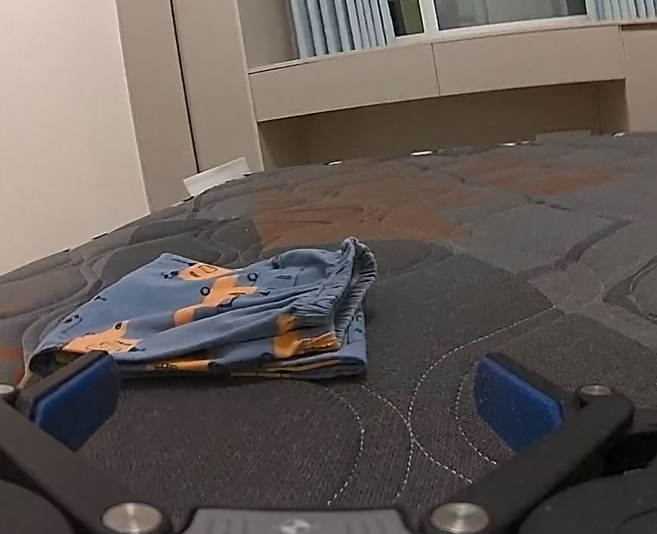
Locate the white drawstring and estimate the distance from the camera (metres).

not in view

What distance separates the pants at (216, 321) from the camera, in metres? Just the number.

0.36

